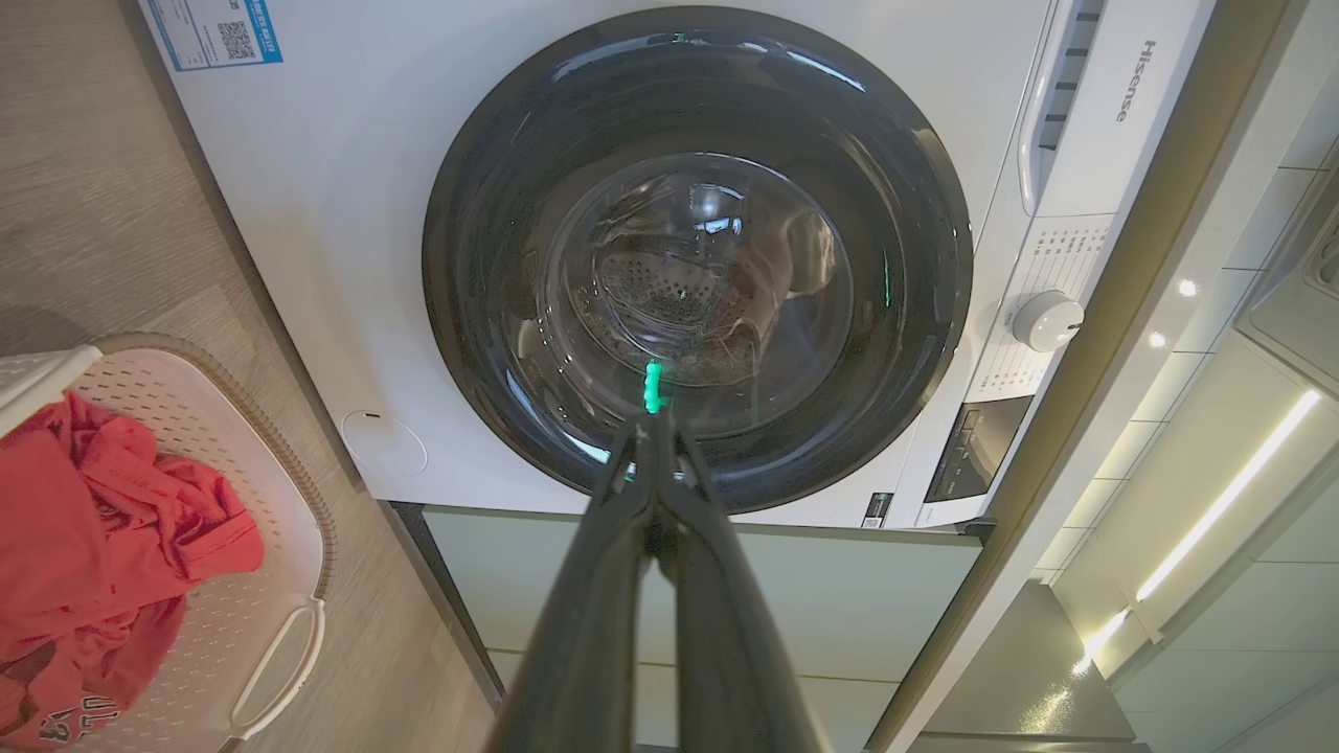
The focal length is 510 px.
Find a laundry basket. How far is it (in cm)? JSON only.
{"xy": [141, 380], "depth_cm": 33.7}
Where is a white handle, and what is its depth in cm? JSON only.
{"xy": [244, 728], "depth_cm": 36.4}
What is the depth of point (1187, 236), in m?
0.36
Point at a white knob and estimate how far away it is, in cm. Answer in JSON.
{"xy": [1048, 320], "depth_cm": 42.2}
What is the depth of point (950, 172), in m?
0.35
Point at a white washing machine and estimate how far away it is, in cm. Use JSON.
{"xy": [783, 197], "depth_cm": 42.1}
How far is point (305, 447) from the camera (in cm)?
61.9
